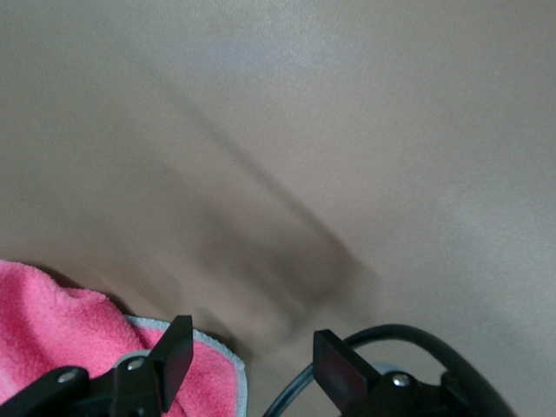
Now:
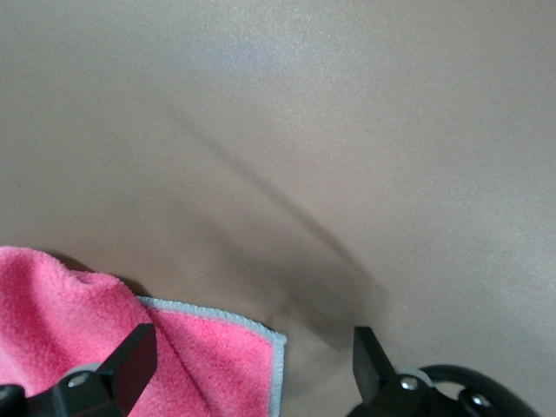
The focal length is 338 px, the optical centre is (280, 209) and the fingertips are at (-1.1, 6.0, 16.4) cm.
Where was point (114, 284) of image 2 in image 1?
[103, 298]
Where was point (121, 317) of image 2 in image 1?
[111, 328]
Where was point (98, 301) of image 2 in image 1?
[90, 314]
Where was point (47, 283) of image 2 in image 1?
[38, 297]
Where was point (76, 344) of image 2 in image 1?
[63, 354]
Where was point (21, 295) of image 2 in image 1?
[12, 309]
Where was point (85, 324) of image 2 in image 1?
[75, 336]
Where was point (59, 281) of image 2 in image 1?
[51, 296]
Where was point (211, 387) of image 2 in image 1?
[182, 399]
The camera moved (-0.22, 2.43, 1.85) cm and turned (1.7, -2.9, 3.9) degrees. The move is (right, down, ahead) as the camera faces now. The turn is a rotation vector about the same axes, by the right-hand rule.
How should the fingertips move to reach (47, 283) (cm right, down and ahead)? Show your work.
Match in image 1: (38, 297)
Lens distortion: small
With the camera's turn undone = (38, 297) rotated by (-1.7, 2.9, -3.9) degrees = (68, 320)
Shift in y = 320 - 283 = 37 px
Pixels from centre = 320 - 209 = 111 px
Depth = (focal length · move down - pixels from centre · move ahead) / shift = (338 · 2.43 - 111 · 1.85) / 37 = (821.34 - 205.35) / 37 = 615.99 / 37 = 16.6 cm
Right of the camera ≈ -11.6 cm
Down from the camera ≈ 3.7 cm
Offset = (right, down, depth) - fingertips = (-11.6, 3.7, 16.6) - (-1.1, 6.0, 16.4) = (-10.5, -2.3, 0.2) cm
If I closed now, would that point be between the fingertips? no
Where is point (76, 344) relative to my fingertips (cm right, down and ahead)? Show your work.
Match in image 1: (63, 354)
Lens distortion: small
With the camera's turn undone = (63, 354) rotated by (-1.7, 2.9, -3.9) degrees = (94, 375)
Shift in y = 375 - 344 = 31 px
Pixels from centre = 375 - 209 = 166 px
Depth = (focal length · move down - pixels from centre · move ahead) / shift = (338 · 2.43 - 166 · 1.85) / 31 = (821.34 - 307.1) / 31 = 514.24 / 31 = 16.6 cm
Right of the camera ≈ -10.2 cm
Down from the camera ≈ 6.7 cm
Offset = (right, down, depth) - fingertips = (-10.2, 6.7, 16.6) - (-1.1, 6.0, 16.4) = (-9.1, 0.7, 0.2) cm
If I closed now, would that point be between the fingertips? no
